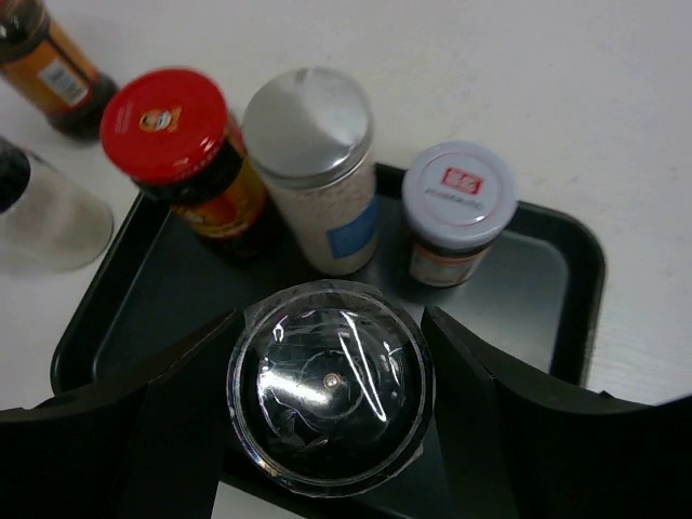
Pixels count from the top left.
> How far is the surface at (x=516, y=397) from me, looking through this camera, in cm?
Looks like 7.1 cm.
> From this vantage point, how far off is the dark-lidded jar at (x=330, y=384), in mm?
The camera is 121 mm from the dark-lidded jar at (x=330, y=384).
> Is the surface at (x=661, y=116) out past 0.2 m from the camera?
Yes
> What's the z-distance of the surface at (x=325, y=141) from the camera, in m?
Close to 0.183 m.
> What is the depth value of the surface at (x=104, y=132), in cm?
Depth: 21.2 cm.
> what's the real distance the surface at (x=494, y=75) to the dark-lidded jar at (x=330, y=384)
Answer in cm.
The distance is about 34.2 cm.
